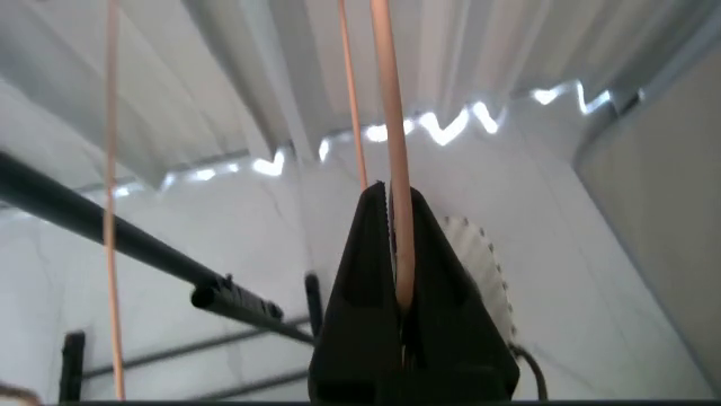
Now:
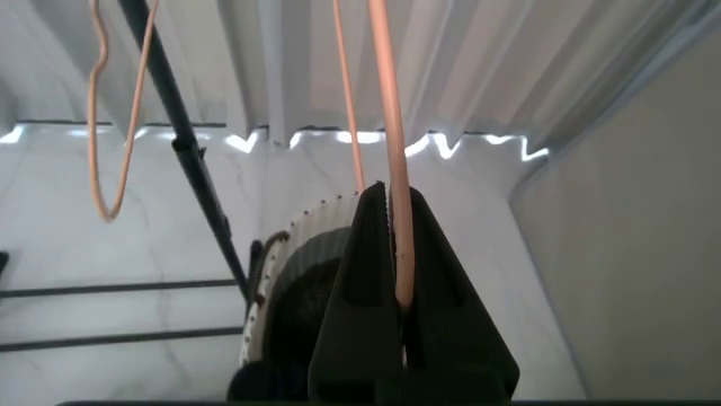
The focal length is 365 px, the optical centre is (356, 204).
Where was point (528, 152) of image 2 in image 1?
[587, 100]
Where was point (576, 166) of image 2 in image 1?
[659, 120]
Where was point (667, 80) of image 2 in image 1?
out of view
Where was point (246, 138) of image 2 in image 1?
[271, 159]
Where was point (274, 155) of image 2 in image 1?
[305, 171]
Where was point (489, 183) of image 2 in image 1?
[548, 150]
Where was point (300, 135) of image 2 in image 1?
[327, 143]
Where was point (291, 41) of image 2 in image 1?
[295, 58]
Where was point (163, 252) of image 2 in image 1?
hidden
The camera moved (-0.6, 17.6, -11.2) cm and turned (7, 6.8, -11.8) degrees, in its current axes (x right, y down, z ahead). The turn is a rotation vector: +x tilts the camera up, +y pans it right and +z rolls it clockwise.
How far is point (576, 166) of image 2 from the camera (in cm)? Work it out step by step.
In image 1: (659, 120)
Lens distortion: small
With the camera's turn undone = (659, 120) rotated by (-7, -6.8, 11.8) degrees = (595, 224)
Parallax in y = 224 - 166 = 58 px
Pixels from centre = 224 - 204 = 20 px
Depth = (focal length * move down - pixels from centre * move ahead) / parallax = (365 * 17.6 - 20 * (-11.2)) / 58 = (6424 - (-224)) / 58 = 6648 / 58 = 114.6 cm
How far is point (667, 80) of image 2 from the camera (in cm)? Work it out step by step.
In image 1: out of view, so can't triangulate
Estimated depth ≈ 88.2 cm
